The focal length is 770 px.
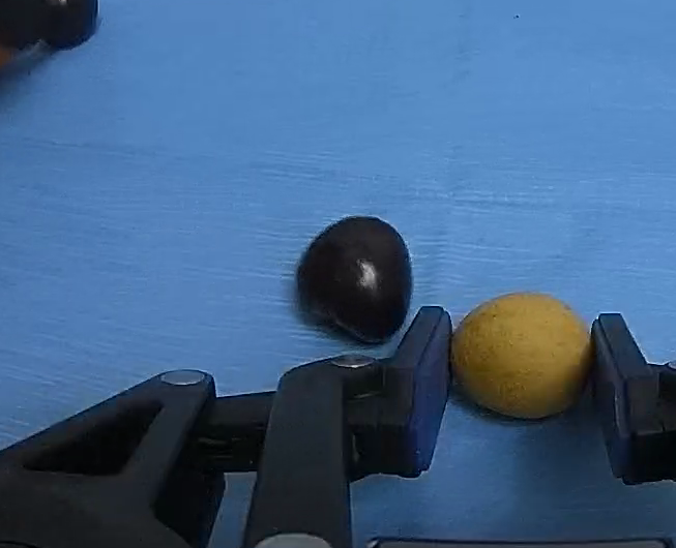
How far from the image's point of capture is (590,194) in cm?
19.9

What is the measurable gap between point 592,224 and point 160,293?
0.110 m

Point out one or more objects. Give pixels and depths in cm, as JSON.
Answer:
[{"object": "yellow fruit", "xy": [523, 354], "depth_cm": 13.4}]

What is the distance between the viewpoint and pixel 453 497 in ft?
0.481

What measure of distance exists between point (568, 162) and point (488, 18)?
3.05 inches

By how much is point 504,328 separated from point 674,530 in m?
0.054

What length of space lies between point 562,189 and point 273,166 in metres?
0.079

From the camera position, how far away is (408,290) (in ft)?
0.563

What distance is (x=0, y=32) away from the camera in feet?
0.705

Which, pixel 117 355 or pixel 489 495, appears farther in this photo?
pixel 117 355

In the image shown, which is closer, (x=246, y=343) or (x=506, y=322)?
(x=506, y=322)

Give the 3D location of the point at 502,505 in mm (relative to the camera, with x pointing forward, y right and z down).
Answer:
(145, 30, 46)

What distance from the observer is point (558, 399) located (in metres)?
0.137

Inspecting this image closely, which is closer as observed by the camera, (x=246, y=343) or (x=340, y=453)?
(x=340, y=453)

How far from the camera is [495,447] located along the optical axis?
146 millimetres

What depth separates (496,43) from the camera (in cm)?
24.6

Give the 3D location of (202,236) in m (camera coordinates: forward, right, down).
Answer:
(0.196, -0.035, -0.009)

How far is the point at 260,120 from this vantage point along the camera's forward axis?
224 mm
